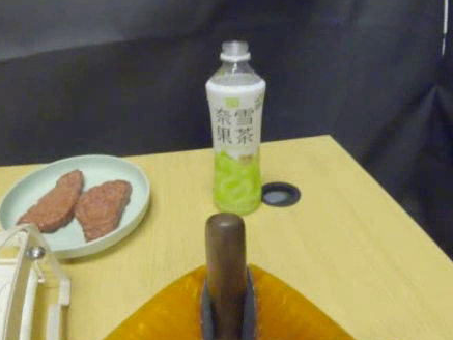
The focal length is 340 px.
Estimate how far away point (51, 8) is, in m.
0.47
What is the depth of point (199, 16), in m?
0.52
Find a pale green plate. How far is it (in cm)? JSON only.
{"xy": [30, 193], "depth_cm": 39.8}
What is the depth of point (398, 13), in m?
0.58
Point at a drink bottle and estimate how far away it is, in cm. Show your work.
Location: (234, 131)
Edges: (210, 127), (261, 129)
Size in the image = sqrt((261 - 210)^2 + (129 - 127)^2) = 51 px
True size ≈ 5.0 cm
Depth = focal length * true size / size in the image = 340 * 5.0 / 51 = 33.3 cm
